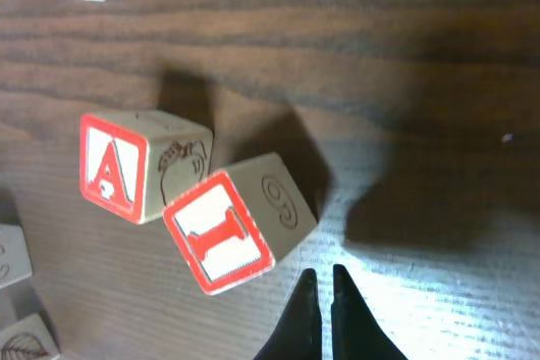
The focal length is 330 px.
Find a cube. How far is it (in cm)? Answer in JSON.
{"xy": [10, 261], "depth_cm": 18.0}
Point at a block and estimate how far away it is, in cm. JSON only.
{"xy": [145, 147], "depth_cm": 9.6}
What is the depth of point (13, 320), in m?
0.210
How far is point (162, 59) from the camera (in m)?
0.125
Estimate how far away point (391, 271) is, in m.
0.107
